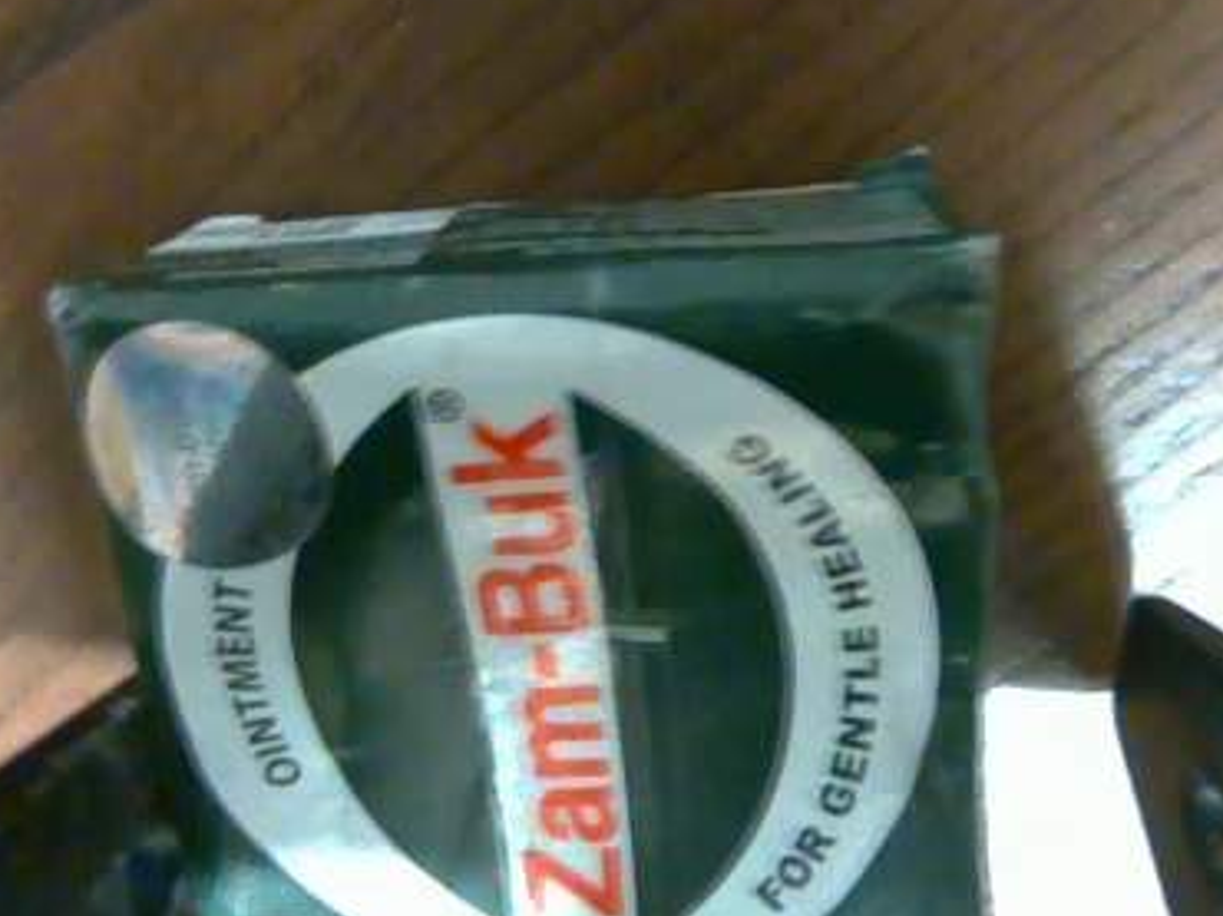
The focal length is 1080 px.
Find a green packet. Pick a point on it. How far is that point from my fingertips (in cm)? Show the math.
Where the fingertips would meet: pixel (639, 719), depth ≈ 9.5 cm
Green packet: pixel (580, 696), depth ≈ 7.6 cm
Ahead = object depth - fingertip depth = 7.6 - 9.5 = -1.9 cm
Right of the fingertips ≈ -0.4 cm
Down from the fingertips ≈ -0.8 cm
Straight-line distance = sqrt(ahead^2 + right^2 + down^2) = sqrt((-1.9)^2 + (-0.4)^2 + (-0.8)^2) = 2.1 cm
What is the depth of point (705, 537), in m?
0.073
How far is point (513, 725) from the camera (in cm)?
7.7
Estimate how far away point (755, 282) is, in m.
0.068
